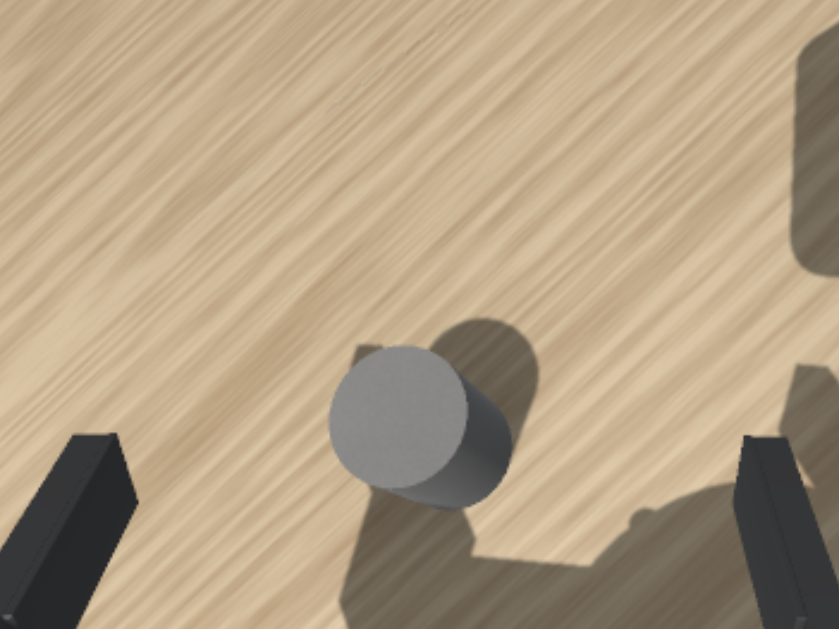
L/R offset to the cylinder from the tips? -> left 0.005 m
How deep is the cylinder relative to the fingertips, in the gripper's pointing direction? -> 0.023 m
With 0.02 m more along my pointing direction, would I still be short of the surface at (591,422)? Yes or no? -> yes
